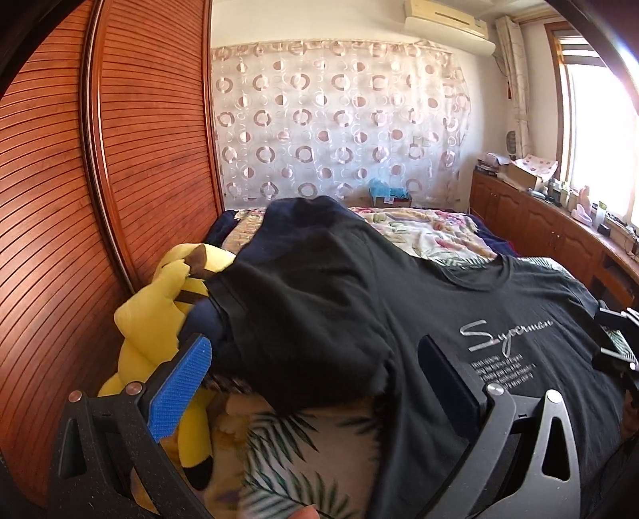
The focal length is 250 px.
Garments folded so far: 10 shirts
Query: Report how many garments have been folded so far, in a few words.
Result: 10 shirts
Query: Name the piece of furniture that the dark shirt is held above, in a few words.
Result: The bed
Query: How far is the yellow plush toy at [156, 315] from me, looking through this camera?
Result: approximately 13.0 inches
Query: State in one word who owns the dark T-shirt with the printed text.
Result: Unknown
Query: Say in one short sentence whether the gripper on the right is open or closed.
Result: The right gripper is open.
